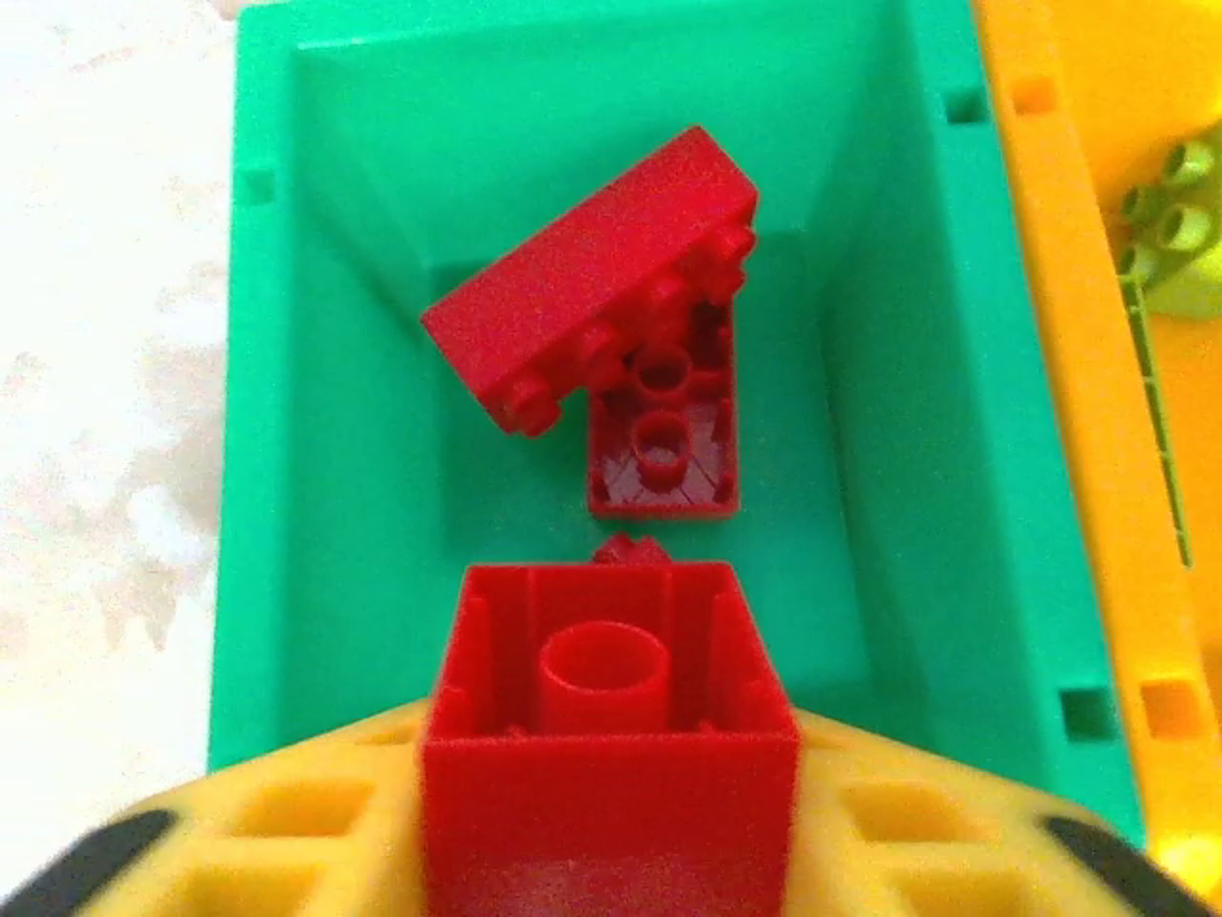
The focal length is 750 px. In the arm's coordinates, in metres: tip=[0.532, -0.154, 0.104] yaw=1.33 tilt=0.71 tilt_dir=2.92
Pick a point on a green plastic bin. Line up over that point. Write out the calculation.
Green plastic bin: pixel (304, 419)
Spot straight below the gripper: (604, 739)
Gap right in the image ≈ -0.047 m
Gap up in the image ≈ 0.046 m
Image right, in the arm's axes = (cos(yaw), sin(yaw)) = (cos(1.33), sin(1.33)) = (0.238, 0.971)
Image up, in the arm's axes = (-sin(yaw), cos(yaw)) = (-0.971, 0.238)
Move = gap right · image right + gap up · image up = -0.047 · (0.238, 0.971) + 0.046 · (-0.971, 0.238) = (-0.056, -0.035) m
Target = tip + move = (0.532, -0.154) + (-0.056, -0.035) = (0.476, -0.189) m
Distance to move = √((-0.056)² + (-0.035)²) = 0.066 m
Lined up before moving (within 0.02 m)? 0.066 ≥ 0.02, so no
